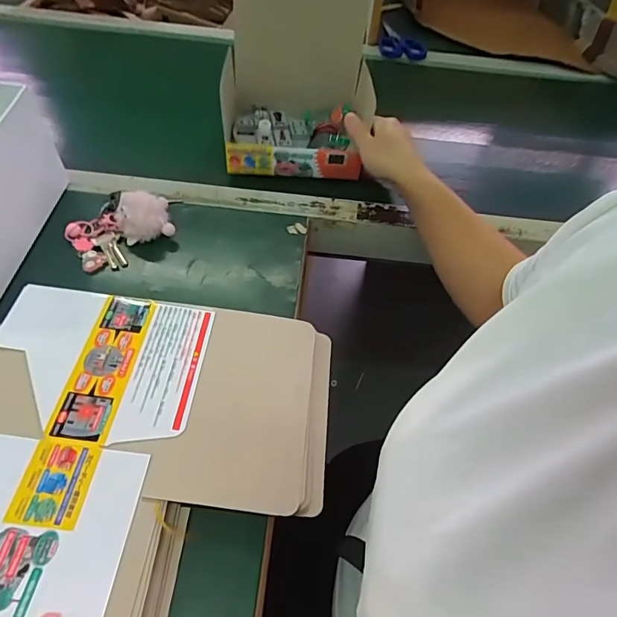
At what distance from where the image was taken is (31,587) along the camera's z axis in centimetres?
27.6

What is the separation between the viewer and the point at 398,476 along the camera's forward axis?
10.27 inches

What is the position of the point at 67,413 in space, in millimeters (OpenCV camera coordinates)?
(-185, 80, 343)

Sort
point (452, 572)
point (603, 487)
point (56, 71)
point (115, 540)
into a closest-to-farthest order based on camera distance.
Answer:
point (603, 487) → point (452, 572) → point (115, 540) → point (56, 71)

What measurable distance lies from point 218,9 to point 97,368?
221.8 cm

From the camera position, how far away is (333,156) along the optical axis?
55.5 cm

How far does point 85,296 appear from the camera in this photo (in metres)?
0.41

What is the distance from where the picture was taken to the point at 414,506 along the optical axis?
0.24 meters

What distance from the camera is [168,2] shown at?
1962 mm

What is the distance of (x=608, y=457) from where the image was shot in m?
0.18

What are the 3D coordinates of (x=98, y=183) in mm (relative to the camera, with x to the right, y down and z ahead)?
(-256, -152, 545)

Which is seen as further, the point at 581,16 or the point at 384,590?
the point at 581,16

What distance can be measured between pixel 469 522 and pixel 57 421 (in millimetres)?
295

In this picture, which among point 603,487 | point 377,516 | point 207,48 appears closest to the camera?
point 603,487

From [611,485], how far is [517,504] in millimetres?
39

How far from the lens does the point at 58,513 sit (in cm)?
30.3

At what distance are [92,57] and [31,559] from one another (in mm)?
926

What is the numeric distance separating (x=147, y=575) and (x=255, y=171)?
449mm

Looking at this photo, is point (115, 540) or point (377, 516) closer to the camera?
point (377, 516)

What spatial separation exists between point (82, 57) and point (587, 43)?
0.99m

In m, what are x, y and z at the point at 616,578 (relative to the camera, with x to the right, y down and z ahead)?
(0.112, 0.098, 0.163)

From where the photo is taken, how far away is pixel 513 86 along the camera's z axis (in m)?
0.83

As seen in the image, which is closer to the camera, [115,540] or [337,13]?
[115,540]
